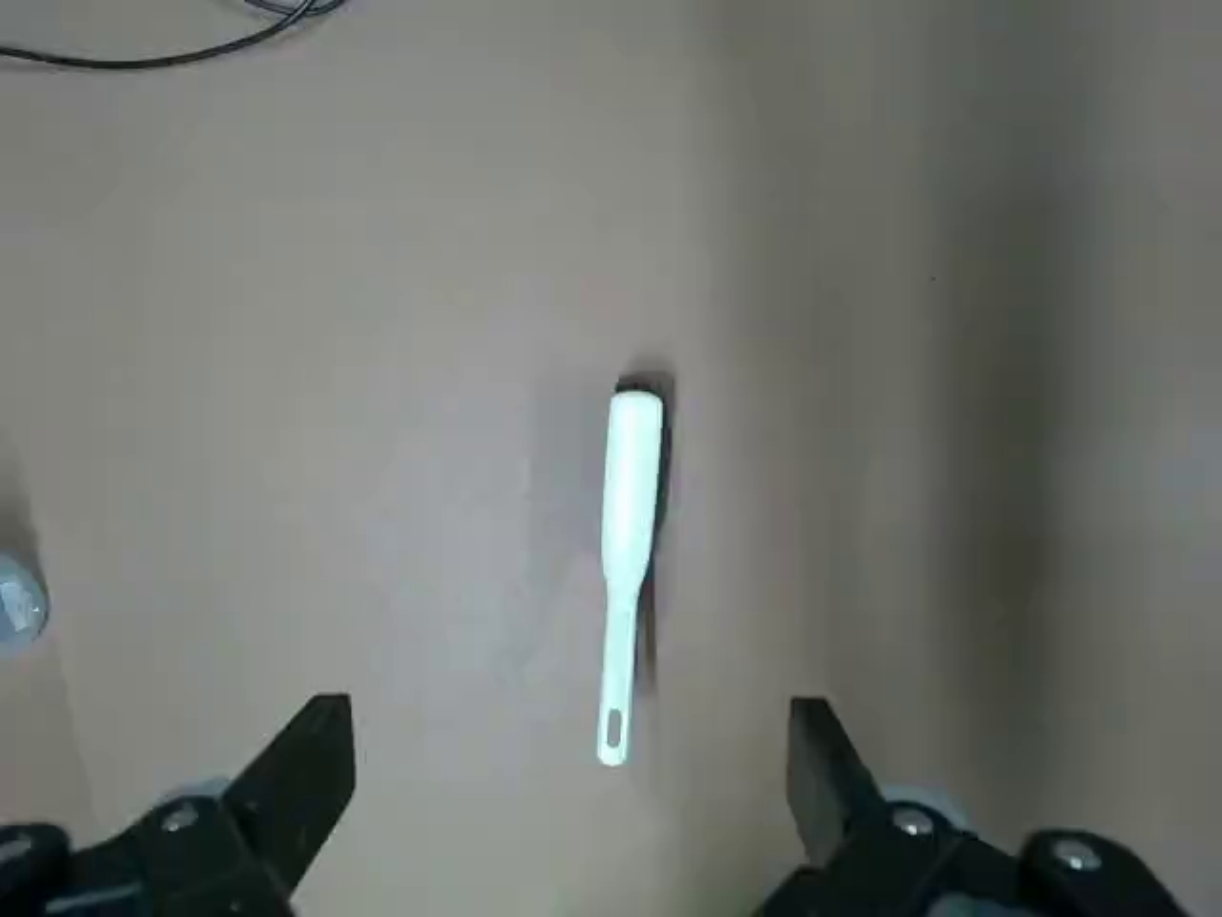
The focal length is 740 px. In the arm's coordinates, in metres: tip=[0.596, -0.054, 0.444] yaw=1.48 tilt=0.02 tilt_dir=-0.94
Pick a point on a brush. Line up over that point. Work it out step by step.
Brush: pixel (625, 574)
Spot straight below the gripper: (620, 462)
Error right in the picture: about 0.003 m
Error up in the picture: about -0.084 m
Picture right, in the arm's axes = (cos(yaw), sin(yaw)) = (cos(1.48), sin(1.48)) = (0.091, 0.996)
Picture up, in the arm's axes = (-sin(yaw), cos(yaw)) = (-0.996, 0.091)
Move = error right * picture right + error up * picture up = 0.003 * (0.091, 0.996) + (-0.084) * (-0.996, 0.091) = (0.084, -0.005) m
Goal = tip + move = (0.596, -0.054) + (0.084, -0.005) = (0.680, -0.059) m
Length of the move = sqrt(0.084^2 + (-0.005)^2) = 0.084 m
Lined up already (within 0.02 m)? 0.084 >= 0.02, so no
